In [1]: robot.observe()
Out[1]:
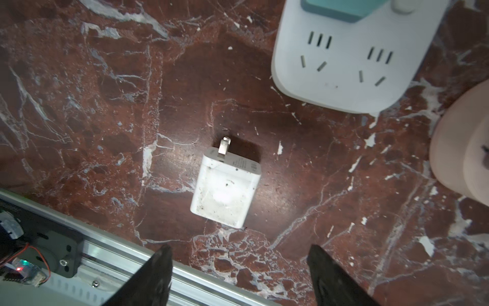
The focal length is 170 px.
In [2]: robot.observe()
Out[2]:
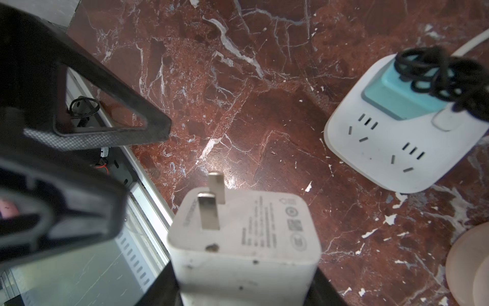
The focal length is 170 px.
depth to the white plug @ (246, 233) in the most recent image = 6 centimeters
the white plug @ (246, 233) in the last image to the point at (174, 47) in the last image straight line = 29 centimeters
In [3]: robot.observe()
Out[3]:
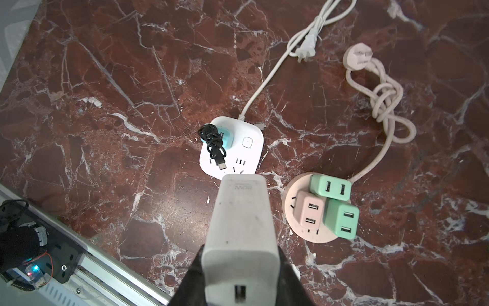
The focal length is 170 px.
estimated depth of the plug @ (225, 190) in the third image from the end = 15 centimeters
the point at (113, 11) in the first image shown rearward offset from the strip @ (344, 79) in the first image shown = 3 centimeters
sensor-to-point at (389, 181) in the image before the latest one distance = 16 centimeters
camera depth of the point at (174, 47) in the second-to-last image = 27 centimeters
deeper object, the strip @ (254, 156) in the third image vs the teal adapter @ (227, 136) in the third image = the strip
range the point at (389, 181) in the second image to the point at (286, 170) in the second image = 10 centimeters
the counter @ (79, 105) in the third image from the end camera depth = 18 centimeters
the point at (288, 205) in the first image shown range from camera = 19 centimeters
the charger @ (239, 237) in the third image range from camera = 7 centimeters
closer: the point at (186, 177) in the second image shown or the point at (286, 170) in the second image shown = the point at (286, 170) in the second image shown
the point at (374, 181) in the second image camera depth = 16 centimeters
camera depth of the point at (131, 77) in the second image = 30 centimeters
